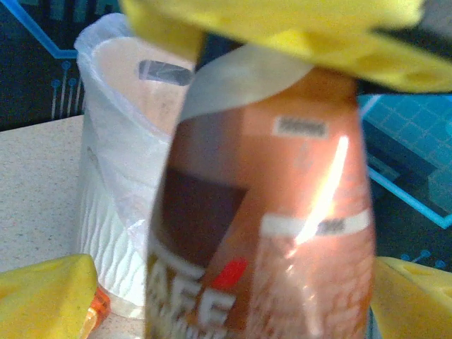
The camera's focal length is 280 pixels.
1. What left/right and up/down correction puts the brown bottle located at (261, 212) dead ahead of the jaws? Report lengths in centimetres.
Right by 0.6 centimeters, up by 4.1 centimeters.
2. Estimate the camera's range to the brown bottle located at (261, 212). Report lengths in centimetres.
5.3 centimeters.
